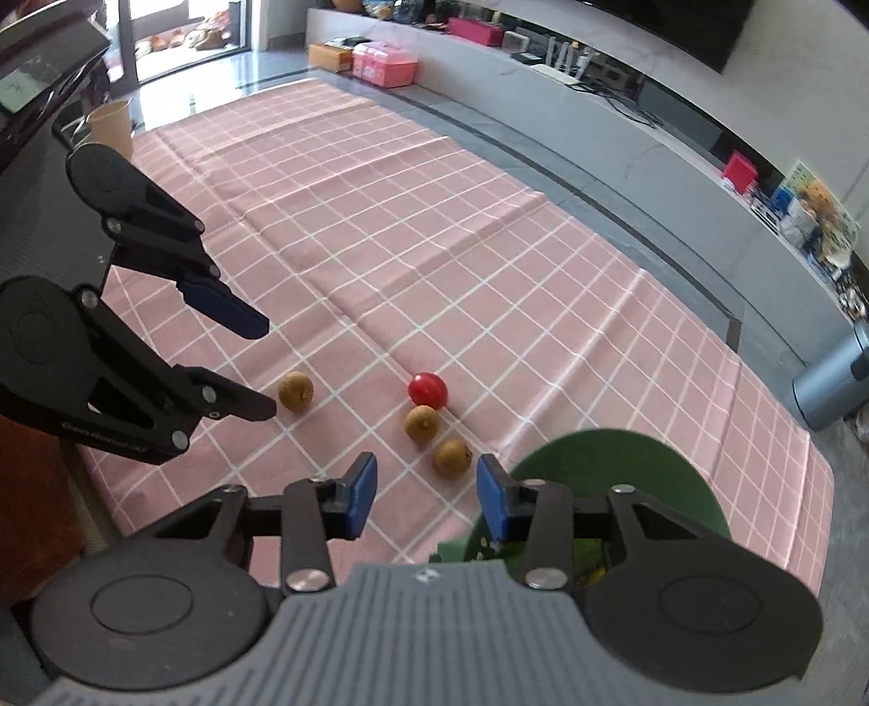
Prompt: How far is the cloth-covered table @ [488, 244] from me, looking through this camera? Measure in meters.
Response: 0.421 meters

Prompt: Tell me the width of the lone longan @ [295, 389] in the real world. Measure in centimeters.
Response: 2.6 centimeters

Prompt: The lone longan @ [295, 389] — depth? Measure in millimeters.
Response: 267 millimeters

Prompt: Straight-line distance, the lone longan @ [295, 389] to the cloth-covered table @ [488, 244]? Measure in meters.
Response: 0.263 meters

